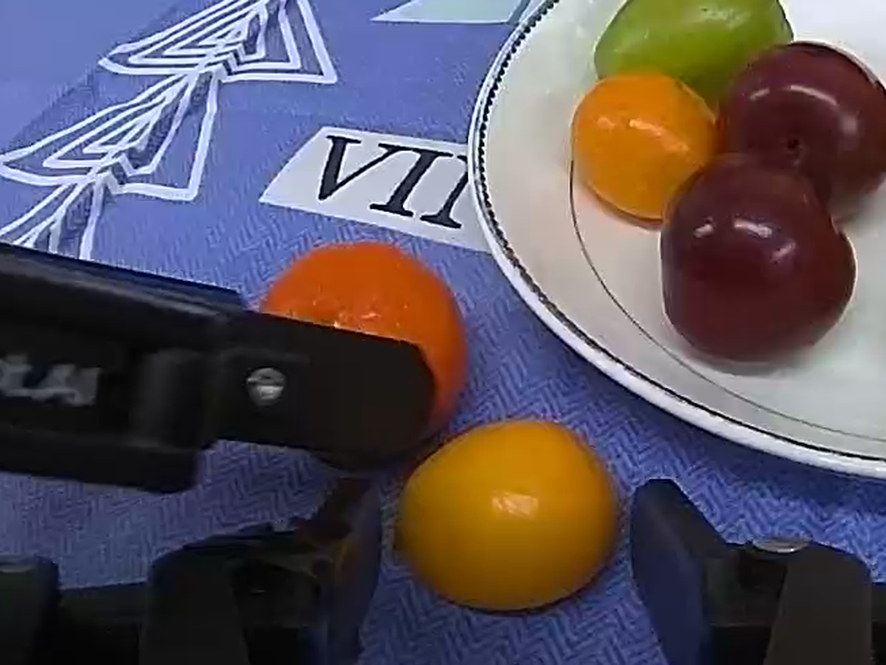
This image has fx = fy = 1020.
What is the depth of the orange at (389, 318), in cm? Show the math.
Real size ≈ 3.8 cm
Endpoints: (300, 256), (466, 372)
Apparent size = sqrt((466 - 300)^2 + (372 - 256)^2) = 203 px
Distance from the camera = focal length * real size / apparent size = 1020 * 3.8 / 203 = 19.1 cm
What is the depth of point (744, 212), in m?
0.168
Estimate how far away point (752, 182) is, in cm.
17.1
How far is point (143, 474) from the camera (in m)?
0.101
